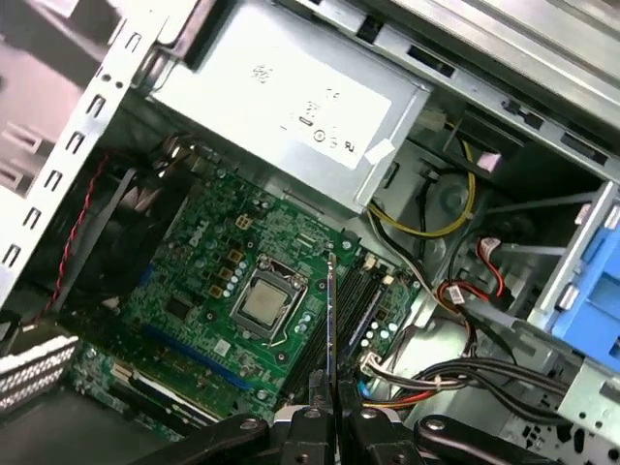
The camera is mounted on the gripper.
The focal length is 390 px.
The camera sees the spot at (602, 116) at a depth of 0.188 metres.
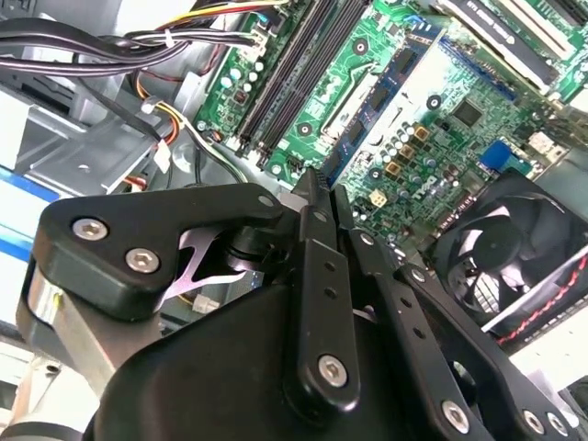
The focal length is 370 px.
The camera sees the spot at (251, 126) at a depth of 0.294 metres.
